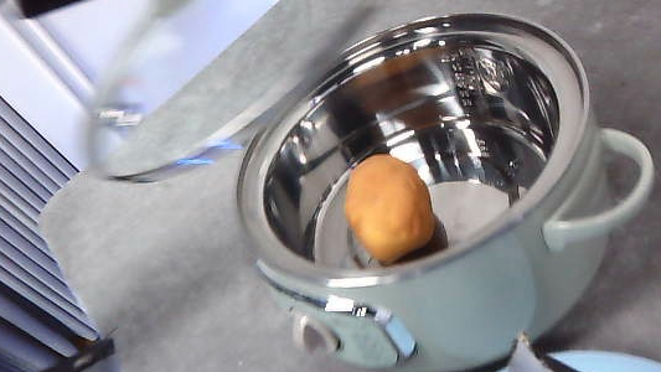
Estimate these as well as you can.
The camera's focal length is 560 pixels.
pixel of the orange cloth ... not in this picture
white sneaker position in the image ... not visible
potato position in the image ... (390, 206)
